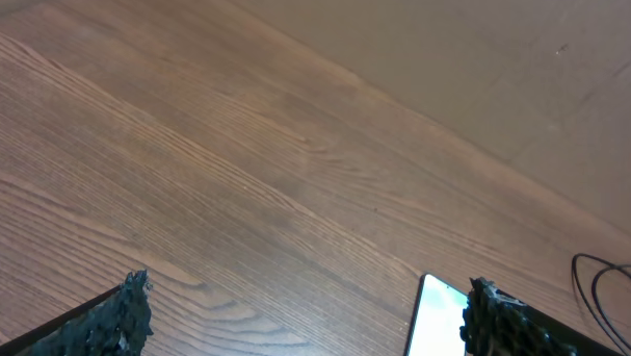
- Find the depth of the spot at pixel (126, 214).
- 383 millimeters
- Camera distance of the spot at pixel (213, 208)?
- 426 millimeters
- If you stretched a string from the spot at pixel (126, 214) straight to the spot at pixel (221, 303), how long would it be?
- 150 millimeters
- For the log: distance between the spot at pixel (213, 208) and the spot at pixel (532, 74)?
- 601 millimeters
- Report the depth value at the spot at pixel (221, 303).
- 364 millimeters
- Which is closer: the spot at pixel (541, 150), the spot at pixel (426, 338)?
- the spot at pixel (426, 338)
